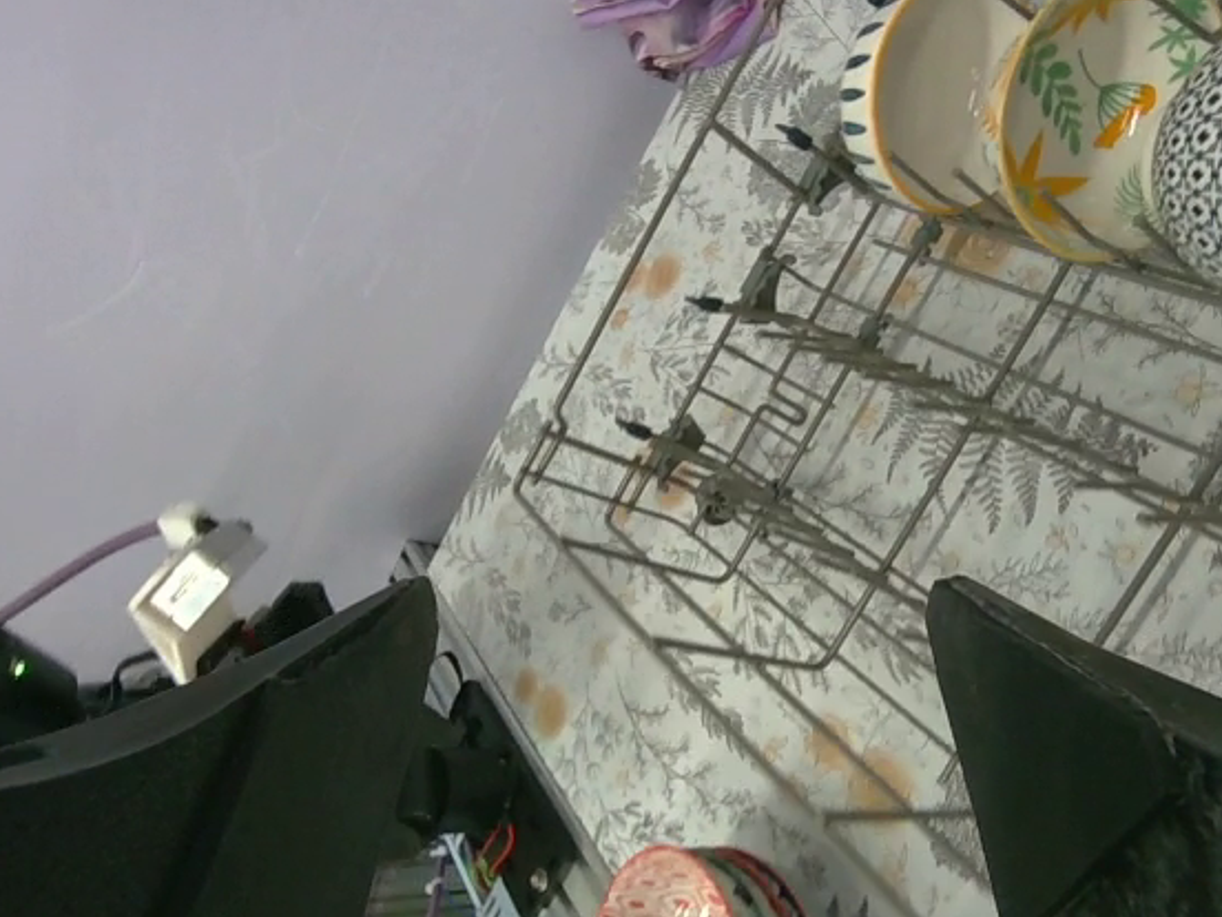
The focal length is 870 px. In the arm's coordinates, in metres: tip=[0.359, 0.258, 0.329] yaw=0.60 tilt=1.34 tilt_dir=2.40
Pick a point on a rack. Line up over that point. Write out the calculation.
Rack: at (784, 537)
Where the gripper would land: (1205, 715)
Gap right in the image ≈ -0.214 m
Gap up in the image ≈ 0.122 m
Image right, in the arm's axes = (cos(yaw), sin(yaw)) = (cos(0.60), sin(0.60)) = (0.825, 0.565)
Image up, in the arm's axes = (-sin(yaw), cos(yaw)) = (-0.565, 0.825)
Move = gap right × image right + gap up × image up = -0.214 × (0.825, 0.565) + 0.122 × (-0.565, 0.825) = (-0.245, -0.020) m
New position = tip + move = (0.359, 0.258) + (-0.245, -0.020) = (0.114, 0.238) m
Distance to move = √((-0.245)² + (-0.020)²) = 0.246 m
Lined up before moving (within 0.02 m)? 0.246 ≥ 0.02, so no
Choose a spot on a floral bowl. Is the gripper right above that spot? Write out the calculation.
Floral bowl: at (924, 67)
Where the gripper would land: (1205, 715)
Gap right in the image ≈ -0.033 m
Gap up in the image ≈ 0.290 m
Image right, in the arm's axes = (cos(yaw), sin(yaw)) = (cos(0.60), sin(0.60)) = (0.825, 0.565)
Image up, in the arm's axes = (-sin(yaw), cos(yaw)) = (-0.565, 0.825)
Move = gap right × image right + gap up × image up = -0.033 × (0.825, 0.565) + 0.290 × (-0.565, 0.825) = (-0.191, 0.221) m
New position = tip + move = (0.359, 0.258) + (-0.191, 0.221) = (0.168, 0.479) m
Distance to move = √((-0.191)² + 0.221²) = 0.292 m
Lined up (within 0.02 m)? 0.292 ≥ 0.02, so no
